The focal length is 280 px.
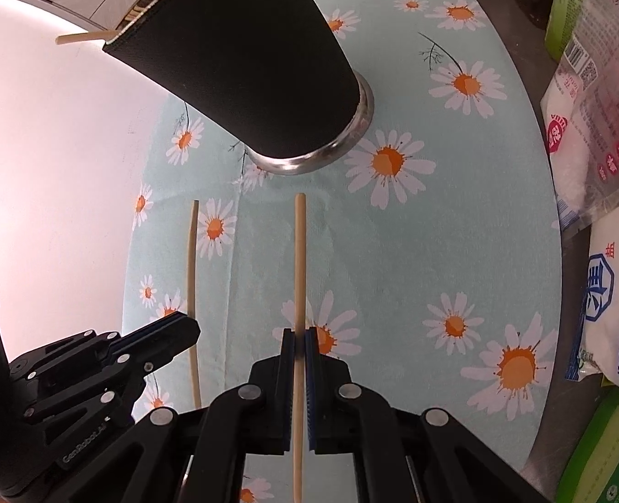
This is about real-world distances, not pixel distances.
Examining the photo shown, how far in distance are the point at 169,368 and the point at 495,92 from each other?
380 millimetres

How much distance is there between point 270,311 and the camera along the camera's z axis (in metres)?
0.203

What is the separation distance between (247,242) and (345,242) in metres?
0.081

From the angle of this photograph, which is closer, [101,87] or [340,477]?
[340,477]

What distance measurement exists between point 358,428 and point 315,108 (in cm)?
16.8

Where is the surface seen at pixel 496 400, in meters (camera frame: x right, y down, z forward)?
(0.117, 0.089, 0.127)

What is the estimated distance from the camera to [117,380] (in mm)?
97

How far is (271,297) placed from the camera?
204 millimetres

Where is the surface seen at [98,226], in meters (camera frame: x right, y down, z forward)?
(-1.028, -0.140, 1.094)

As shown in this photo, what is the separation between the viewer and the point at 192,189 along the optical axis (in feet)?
0.859

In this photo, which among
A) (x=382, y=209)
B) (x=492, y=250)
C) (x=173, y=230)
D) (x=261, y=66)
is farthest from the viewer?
(x=173, y=230)

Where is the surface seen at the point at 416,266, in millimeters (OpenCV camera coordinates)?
(66, 9, 165)

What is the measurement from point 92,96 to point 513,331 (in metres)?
1.671

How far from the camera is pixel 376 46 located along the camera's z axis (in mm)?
202

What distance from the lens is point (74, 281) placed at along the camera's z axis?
3.221 ft

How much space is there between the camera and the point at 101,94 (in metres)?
0.976

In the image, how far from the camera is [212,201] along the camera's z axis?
247 millimetres

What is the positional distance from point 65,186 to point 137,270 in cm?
115.4

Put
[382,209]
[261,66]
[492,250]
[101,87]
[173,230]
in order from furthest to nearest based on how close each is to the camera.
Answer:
[101,87]
[173,230]
[382,209]
[492,250]
[261,66]

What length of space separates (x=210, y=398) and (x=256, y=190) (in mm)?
186

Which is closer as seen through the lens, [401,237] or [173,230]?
[401,237]

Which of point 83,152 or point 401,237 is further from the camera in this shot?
point 83,152

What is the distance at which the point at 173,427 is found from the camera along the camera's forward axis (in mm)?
57
